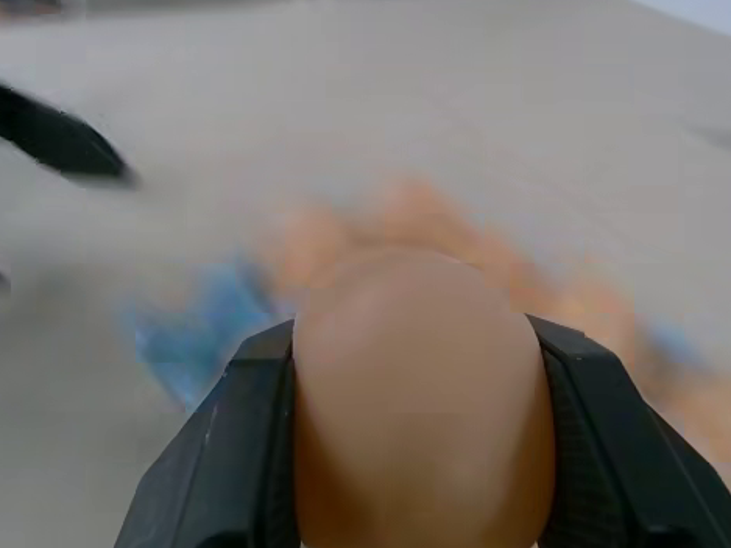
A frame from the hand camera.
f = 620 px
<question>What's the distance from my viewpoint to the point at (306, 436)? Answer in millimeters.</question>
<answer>Around 74 mm.</answer>
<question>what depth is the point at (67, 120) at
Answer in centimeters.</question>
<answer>Approximately 25.1 cm.</answer>
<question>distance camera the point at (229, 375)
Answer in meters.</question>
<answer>It's 0.075 m away.</answer>
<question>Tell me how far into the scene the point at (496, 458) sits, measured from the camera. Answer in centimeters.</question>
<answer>About 7.1 cm.</answer>
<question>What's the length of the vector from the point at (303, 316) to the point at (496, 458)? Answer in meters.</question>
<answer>That's roughly 0.032 m.</answer>
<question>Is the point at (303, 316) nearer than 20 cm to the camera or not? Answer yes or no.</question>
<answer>Yes</answer>
